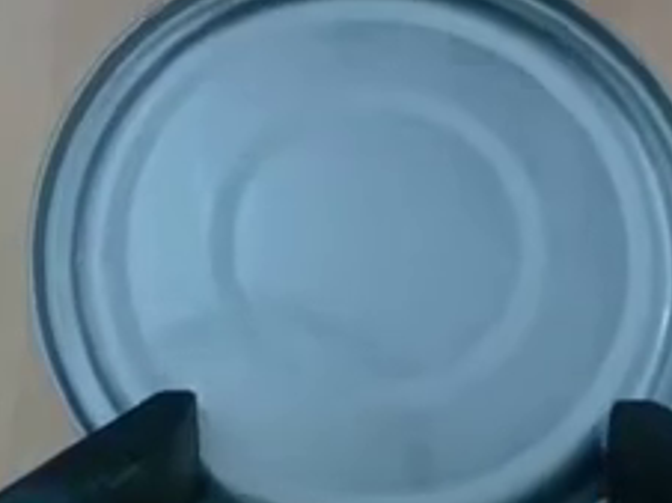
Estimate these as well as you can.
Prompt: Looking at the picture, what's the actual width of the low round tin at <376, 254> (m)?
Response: I'd put it at 0.075m.

